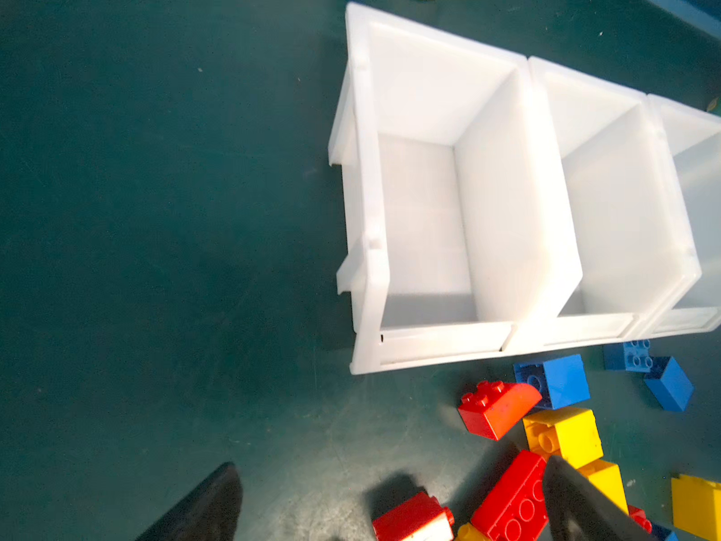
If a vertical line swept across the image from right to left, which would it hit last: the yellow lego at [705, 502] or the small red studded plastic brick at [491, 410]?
the small red studded plastic brick

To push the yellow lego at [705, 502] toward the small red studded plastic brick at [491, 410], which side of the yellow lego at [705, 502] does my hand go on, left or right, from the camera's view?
right

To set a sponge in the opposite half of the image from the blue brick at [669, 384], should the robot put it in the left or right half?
left

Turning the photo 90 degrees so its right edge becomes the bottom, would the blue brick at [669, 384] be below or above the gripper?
below

